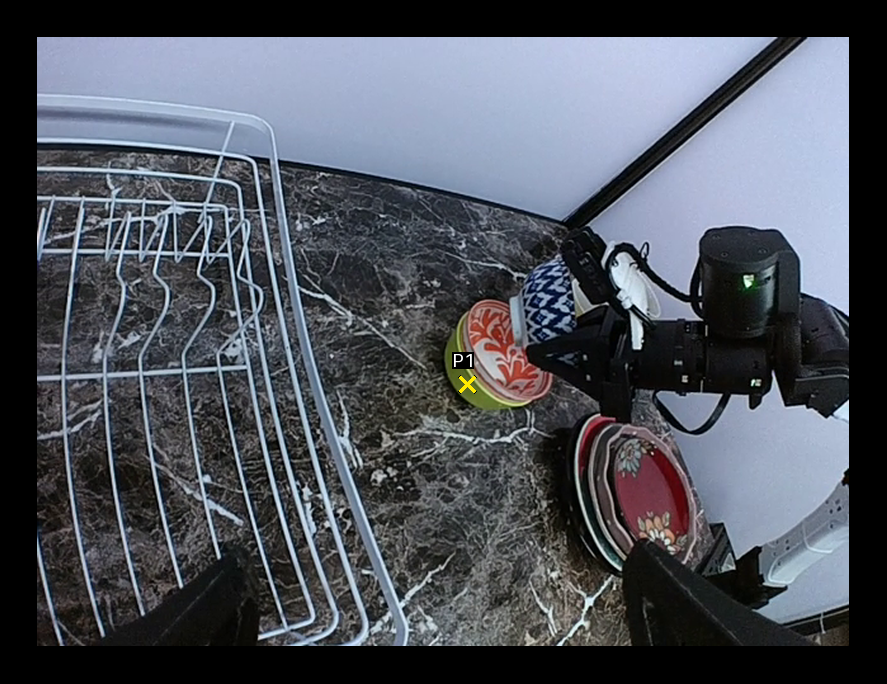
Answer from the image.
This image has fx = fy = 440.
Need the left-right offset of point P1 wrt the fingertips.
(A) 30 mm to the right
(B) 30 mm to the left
(A)
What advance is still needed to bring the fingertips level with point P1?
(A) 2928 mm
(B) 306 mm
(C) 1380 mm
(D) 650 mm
(B)
